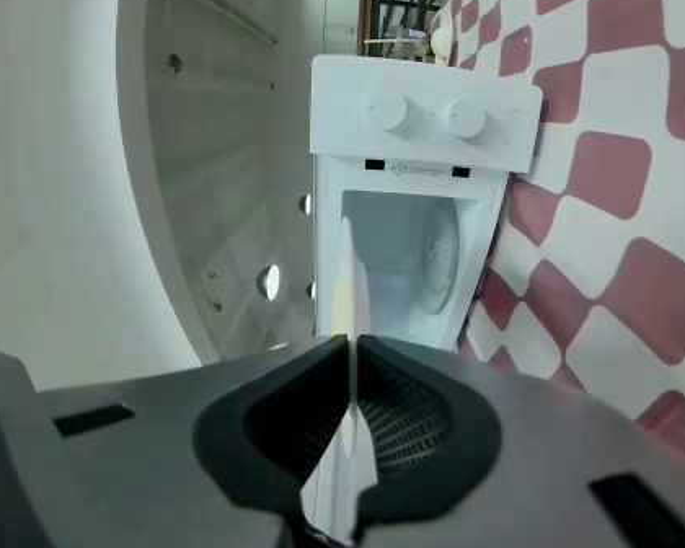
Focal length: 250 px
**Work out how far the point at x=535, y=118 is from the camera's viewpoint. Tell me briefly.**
About 17.7 centimeters from the camera.

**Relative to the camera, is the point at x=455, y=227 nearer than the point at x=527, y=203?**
nope

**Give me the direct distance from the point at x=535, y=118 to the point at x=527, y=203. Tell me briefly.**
It comes to 10.0 centimeters.

